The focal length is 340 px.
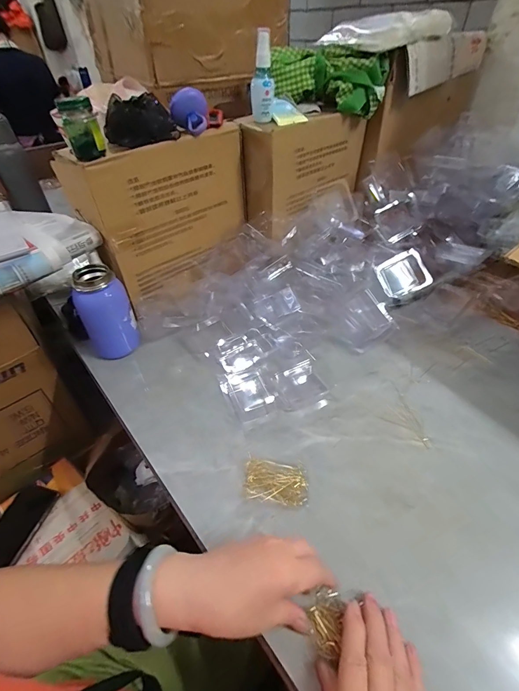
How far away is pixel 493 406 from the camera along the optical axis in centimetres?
48.3

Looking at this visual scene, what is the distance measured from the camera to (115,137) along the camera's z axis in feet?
1.608

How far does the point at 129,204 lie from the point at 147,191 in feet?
0.119

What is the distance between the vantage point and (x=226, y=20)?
692 mm

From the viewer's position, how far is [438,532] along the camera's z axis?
1.195 ft

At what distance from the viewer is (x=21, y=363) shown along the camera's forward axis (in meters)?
0.592

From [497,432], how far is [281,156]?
54.3cm

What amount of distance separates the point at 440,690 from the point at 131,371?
503mm

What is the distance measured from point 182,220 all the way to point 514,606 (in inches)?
25.86

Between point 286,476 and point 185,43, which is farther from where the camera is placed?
point 185,43

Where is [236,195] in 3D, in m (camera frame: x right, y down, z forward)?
(-0.044, -0.286, 0.634)

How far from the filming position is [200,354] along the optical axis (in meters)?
0.560

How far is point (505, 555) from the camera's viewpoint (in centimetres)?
34.4

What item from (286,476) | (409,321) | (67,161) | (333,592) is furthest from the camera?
(409,321)

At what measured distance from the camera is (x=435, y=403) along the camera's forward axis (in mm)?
484

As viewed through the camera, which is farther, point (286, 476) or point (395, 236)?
point (395, 236)

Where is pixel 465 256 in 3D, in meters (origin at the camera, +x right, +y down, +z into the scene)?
(0.442, -0.191, 0.728)

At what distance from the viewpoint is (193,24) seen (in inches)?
25.72

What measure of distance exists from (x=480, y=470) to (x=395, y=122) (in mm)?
685

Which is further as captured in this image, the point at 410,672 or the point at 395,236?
the point at 395,236

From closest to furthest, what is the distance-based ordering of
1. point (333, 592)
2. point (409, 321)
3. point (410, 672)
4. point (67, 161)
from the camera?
point (410, 672)
point (333, 592)
point (67, 161)
point (409, 321)

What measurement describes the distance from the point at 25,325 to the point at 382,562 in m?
0.624

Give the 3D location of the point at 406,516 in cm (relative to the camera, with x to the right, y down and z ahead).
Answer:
(16.2, 18.9, 37.8)
